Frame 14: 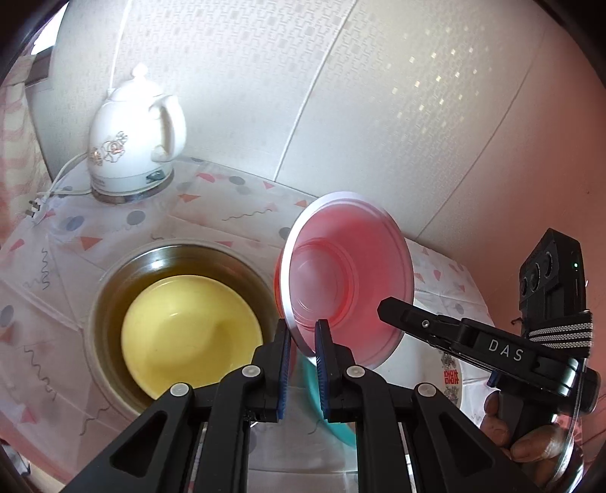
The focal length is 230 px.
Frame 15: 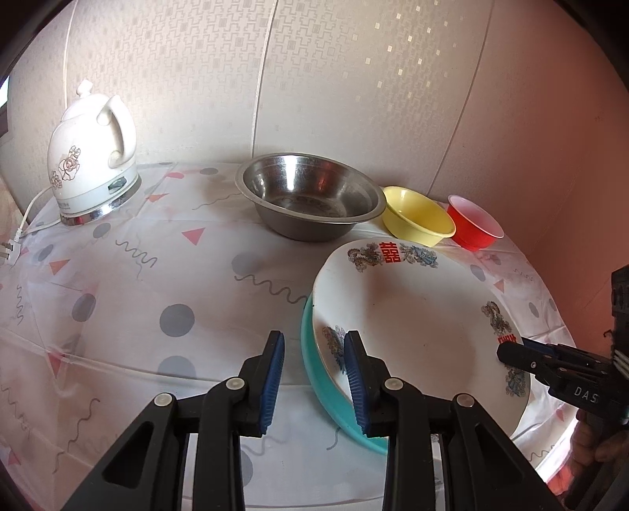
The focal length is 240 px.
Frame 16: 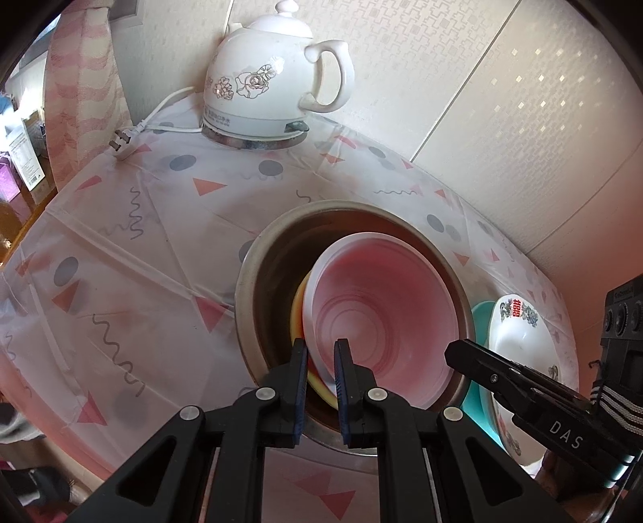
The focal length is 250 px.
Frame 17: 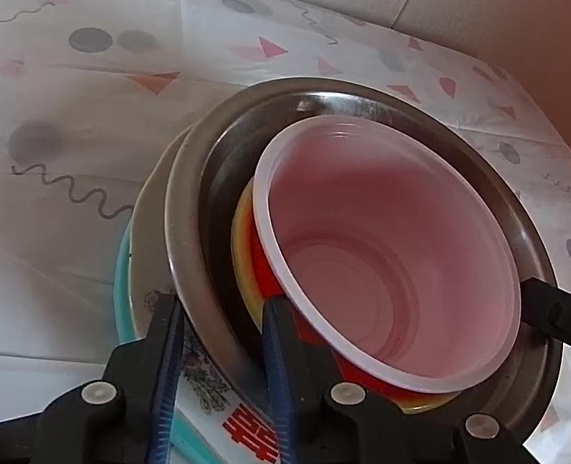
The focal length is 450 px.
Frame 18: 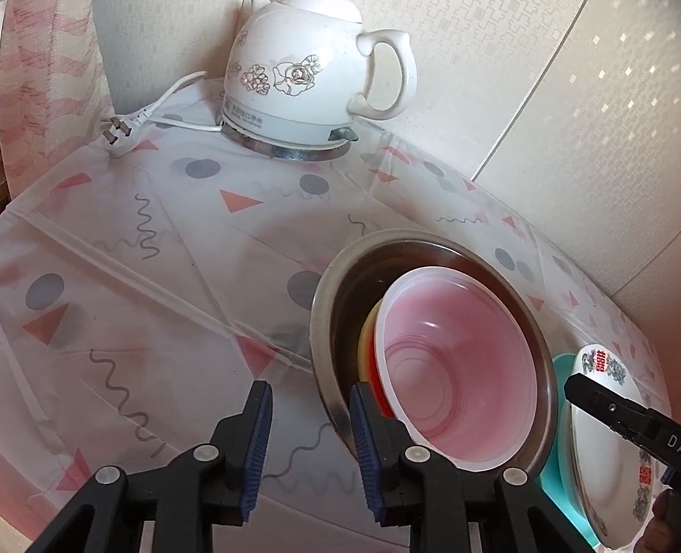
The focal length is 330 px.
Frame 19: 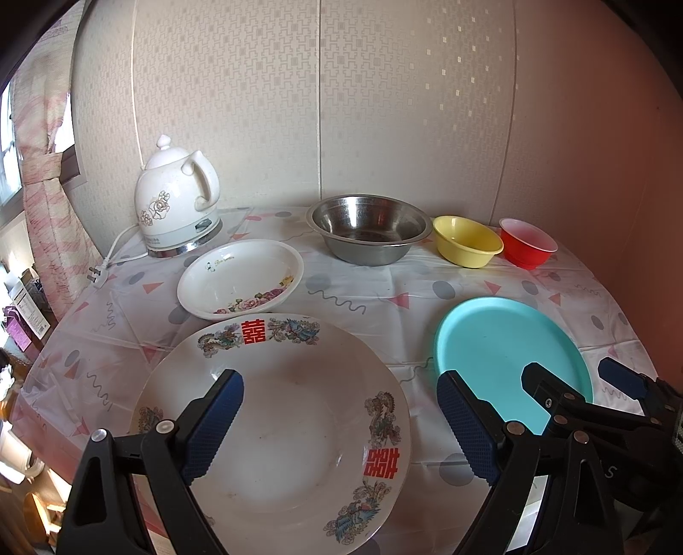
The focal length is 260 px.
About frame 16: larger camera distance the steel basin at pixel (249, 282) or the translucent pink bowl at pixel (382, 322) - the translucent pink bowl
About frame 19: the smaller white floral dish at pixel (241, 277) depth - 313 millimetres
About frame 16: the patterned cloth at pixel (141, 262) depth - 154 millimetres
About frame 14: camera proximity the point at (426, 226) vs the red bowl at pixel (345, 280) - the red bowl at pixel (345, 280)
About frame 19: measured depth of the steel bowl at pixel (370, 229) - 403 millimetres
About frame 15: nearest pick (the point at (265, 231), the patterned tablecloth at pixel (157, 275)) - the patterned tablecloth at pixel (157, 275)
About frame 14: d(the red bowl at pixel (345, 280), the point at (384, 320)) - 48 millimetres
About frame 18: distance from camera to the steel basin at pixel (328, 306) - 152 millimetres
